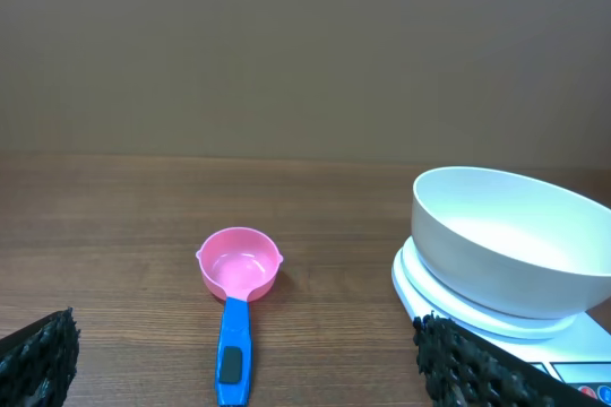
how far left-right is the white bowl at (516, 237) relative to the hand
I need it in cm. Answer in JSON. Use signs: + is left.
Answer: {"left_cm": -25.6}
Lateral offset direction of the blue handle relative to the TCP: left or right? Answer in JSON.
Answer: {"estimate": "left"}
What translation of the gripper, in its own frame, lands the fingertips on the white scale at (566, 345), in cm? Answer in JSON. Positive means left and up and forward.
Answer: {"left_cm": -24.1, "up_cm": -15.0, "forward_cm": 13.5}
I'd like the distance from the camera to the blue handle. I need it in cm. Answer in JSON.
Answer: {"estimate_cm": 27.4}
